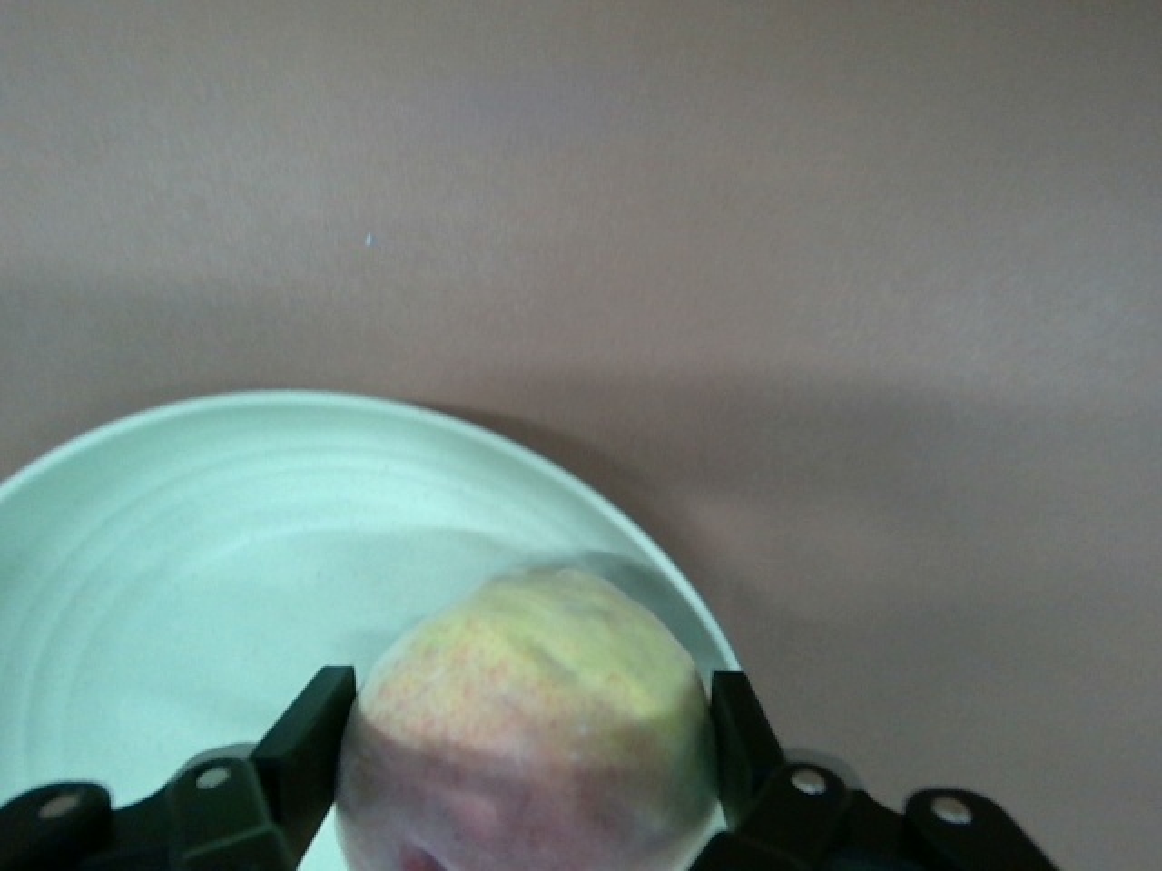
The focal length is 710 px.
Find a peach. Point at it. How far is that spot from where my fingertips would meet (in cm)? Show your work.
Where the fingertips would meet: at (539, 694), depth ≈ 16.4 cm
Peach: at (531, 733), depth ≈ 11.6 cm
Forward = object depth - fingertip depth = 11.6 - 16.4 = -4.8 cm
Right of the fingertips ≈ 0.2 cm
Down from the fingertips ≈ -1.1 cm
Straight-line distance = √(forward² + right² + down²) = √((-4.8)² + 0.2² + (-1.1)²) = 4.9 cm
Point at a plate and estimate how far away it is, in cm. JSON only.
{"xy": [211, 548], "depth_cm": 18.3}
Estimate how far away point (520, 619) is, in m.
0.128
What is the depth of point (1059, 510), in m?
0.184
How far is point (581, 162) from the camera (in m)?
0.175
